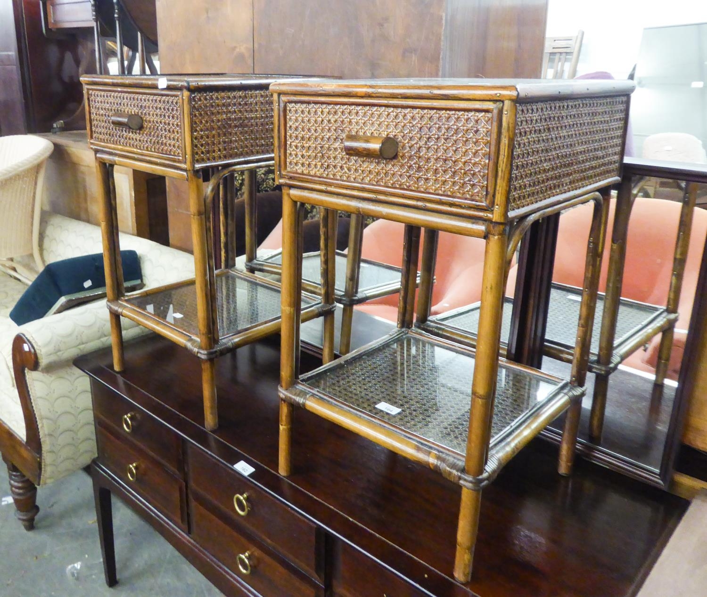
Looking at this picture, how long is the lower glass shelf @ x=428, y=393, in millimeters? 428 mm.
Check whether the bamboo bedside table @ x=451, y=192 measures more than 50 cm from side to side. No.
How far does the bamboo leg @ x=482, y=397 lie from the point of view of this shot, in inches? 44.8 in.
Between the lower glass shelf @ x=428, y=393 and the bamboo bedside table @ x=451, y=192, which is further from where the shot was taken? The lower glass shelf.
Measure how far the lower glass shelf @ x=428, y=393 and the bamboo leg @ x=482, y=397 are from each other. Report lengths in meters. 0.257 m.
